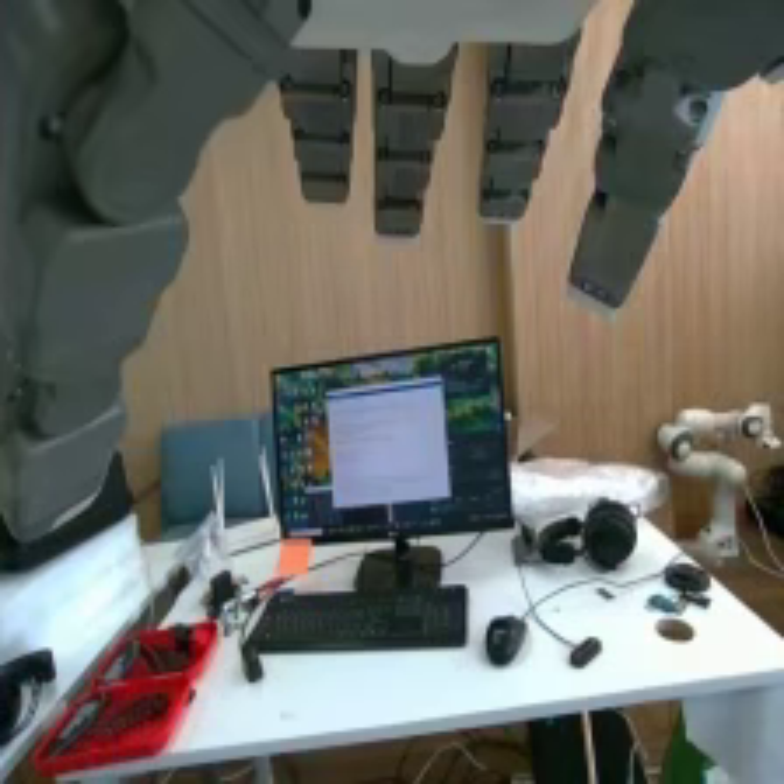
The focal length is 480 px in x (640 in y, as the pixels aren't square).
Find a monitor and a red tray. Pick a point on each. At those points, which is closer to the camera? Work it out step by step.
Monitor: pixel (390, 442), depth: about 110.3 cm
Red tray: pixel (131, 698), depth: about 85.1 cm
Compare the depths: 85.1 < 110.3
Closer to the camera: red tray
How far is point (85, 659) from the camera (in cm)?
100.2
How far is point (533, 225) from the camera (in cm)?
246.0
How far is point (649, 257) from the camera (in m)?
2.54
